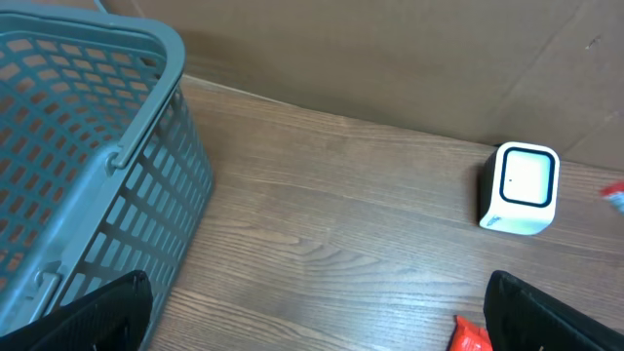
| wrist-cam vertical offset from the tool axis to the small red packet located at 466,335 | 31.7 cm down |
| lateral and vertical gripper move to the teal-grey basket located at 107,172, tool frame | 18.0 cm to the left and 4.6 cm down |
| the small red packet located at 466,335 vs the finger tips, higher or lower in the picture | lower |
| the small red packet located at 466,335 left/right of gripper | right |
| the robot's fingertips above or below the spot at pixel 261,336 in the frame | above |
